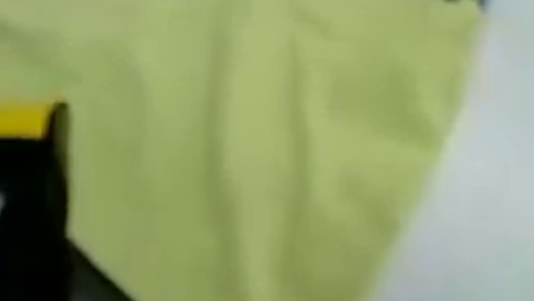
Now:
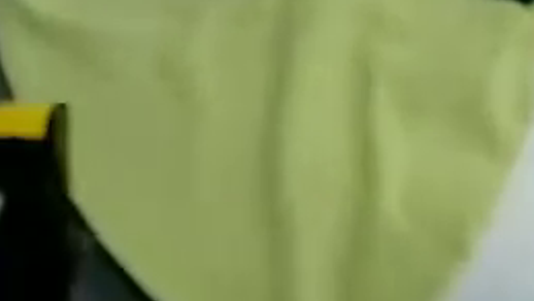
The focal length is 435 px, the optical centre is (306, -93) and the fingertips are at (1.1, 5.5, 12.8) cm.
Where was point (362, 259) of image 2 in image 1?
[300, 243]
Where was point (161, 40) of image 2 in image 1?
[107, 39]
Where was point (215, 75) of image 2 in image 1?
[158, 71]
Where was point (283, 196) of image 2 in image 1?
[226, 187]
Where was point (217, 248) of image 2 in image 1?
[168, 236]
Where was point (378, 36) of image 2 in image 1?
[311, 31]
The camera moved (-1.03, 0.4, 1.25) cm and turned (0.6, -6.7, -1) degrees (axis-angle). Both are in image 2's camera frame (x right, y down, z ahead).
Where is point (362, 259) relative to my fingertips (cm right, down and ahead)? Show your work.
Same point in image 1: (300, 243)
Lens distortion: too large to triangulate
Depth: about 13.5 cm
Right of the camera: about 2.3 cm
Down from the camera: about 14.6 cm
From the fingertips = (right, down, depth) - fingertips = (2.3, 14.6, 13.5) - (1.1, 5.5, 12.8) = (1.2, 9.1, 0.7) cm
If I closed now, would that point be between the fingertips? no
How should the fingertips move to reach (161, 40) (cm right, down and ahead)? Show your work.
Same point in image 1: (107, 39)
Lens distortion: too large to triangulate
Depth: about 25.2 cm
Right of the camera: about -9.0 cm
Down from the camera: about 8.3 cm
From the fingertips = (right, down, depth) - fingertips = (-9.0, 8.3, 25.2) - (1.1, 5.5, 12.8) = (-10.1, 2.8, 12.4) cm
If I closed now, would that point be between the fingertips? no
